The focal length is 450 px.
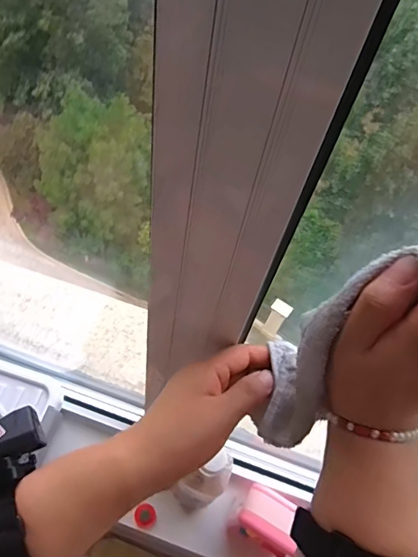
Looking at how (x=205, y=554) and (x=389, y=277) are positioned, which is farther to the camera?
(x=205, y=554)

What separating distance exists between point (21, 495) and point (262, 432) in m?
0.167

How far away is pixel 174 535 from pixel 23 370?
12.97 inches

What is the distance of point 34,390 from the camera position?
0.608m

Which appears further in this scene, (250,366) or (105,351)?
(105,351)

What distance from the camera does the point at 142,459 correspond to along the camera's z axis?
0.955ft

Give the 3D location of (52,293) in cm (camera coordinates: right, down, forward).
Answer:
(-31.5, 3.0, 88.5)

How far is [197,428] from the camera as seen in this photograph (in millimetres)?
299

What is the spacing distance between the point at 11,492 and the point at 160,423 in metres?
0.106

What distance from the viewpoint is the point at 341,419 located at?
284 mm

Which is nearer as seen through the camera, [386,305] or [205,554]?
[386,305]

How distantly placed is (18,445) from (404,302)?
26.2 centimetres

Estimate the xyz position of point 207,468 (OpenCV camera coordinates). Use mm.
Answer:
(-2, 216, 508)

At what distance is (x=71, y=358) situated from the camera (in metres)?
0.782

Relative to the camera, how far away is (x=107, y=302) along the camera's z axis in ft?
2.924

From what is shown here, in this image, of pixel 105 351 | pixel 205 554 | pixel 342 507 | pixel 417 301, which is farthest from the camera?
pixel 105 351

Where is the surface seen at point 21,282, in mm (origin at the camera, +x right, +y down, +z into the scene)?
(-380, 10, 890)

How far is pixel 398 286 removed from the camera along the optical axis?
246 millimetres

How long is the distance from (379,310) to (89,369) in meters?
0.623

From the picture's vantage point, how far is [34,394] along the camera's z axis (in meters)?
0.605

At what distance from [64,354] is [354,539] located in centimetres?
62.1

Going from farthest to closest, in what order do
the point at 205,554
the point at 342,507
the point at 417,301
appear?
the point at 205,554
the point at 342,507
the point at 417,301

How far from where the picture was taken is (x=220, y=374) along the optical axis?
0.334 m
